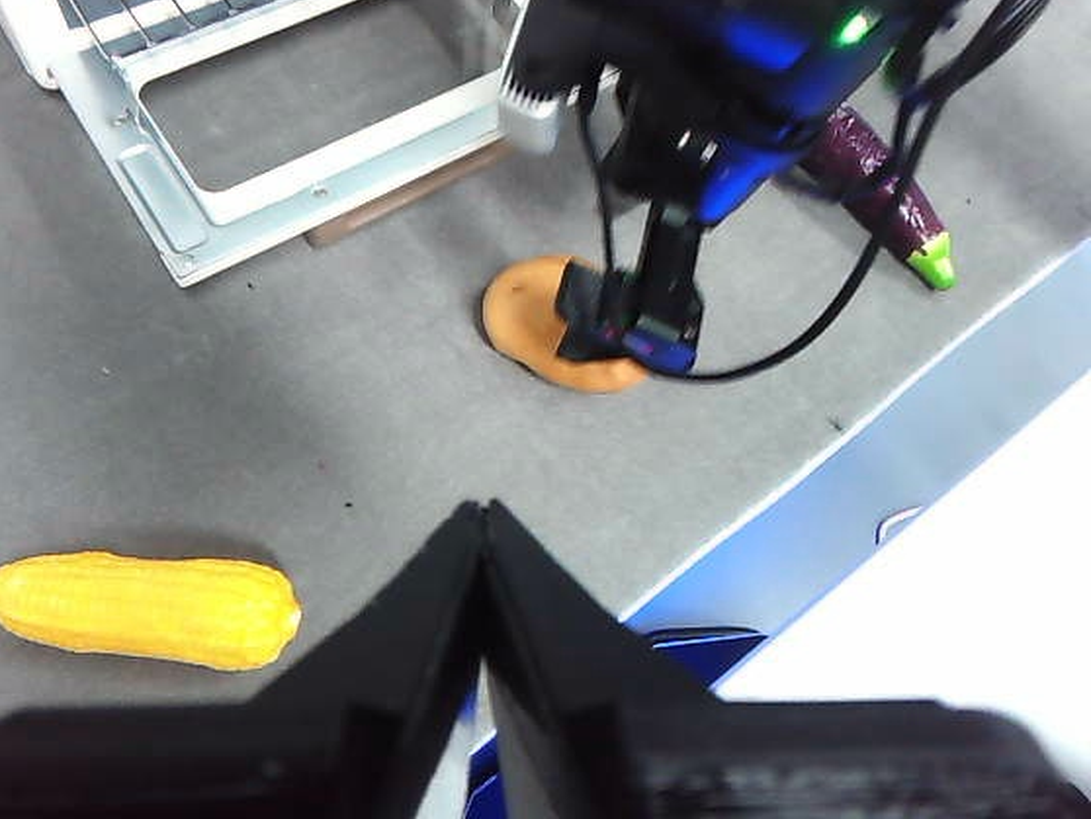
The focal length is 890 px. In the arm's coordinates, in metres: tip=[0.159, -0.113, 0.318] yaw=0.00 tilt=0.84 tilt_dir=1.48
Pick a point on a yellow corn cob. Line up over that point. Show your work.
Yellow corn cob: pixel (143, 610)
Where the gripper would land: (421, 741)
Error right in the image ≈ -0.119 m
Error up in the image ≈ 0.048 m
Image right, in the arm's axes = (cos(yaw), sin(yaw)) = (cos(0.00), sin(0.00)) = (1.000, 0.000)
Image up, in the arm's axes = (-sin(yaw), cos(yaw)) = (0.000, 1.000)
Move = error right × image right + error up × image up = -0.119 × (1.000, 0.000) + 0.048 × (0.000, 1.000) = (-0.119, 0.048) m
New position = tip + move = (0.159, -0.113) + (-0.119, 0.048) = (0.040, -0.065) m
Distance to move = √((-0.119)² + 0.048²) = 0.128 m
Lined up to begin with (within 0.02 m)? 0.128 ≥ 0.02, so no
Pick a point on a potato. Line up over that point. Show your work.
Potato: pixel (542, 317)
Where the gripper would land: (421, 741)
Error right in the image ≈ 0.058 m
Error up in the image ≈ 0.201 m
Image right, in the arm's axes = (cos(yaw), sin(yaw)) = (cos(0.00), sin(0.00)) = (1.000, 0.000)
Image up, in the arm's axes = (-sin(yaw), cos(yaw)) = (0.000, 1.000)
Move = error right × image right + error up × image up = 0.058 × (1.000, 0.000) + 0.201 × (0.000, 1.000) = (0.058, 0.201) m
New position = tip + move = (0.159, -0.113) + (0.058, 0.201) = (0.217, 0.088) m
Distance to move = √(0.058² + 0.201²) = 0.209 m
Lined up to begin with (within 0.02 m)? 0.209 ≥ 0.02, so no
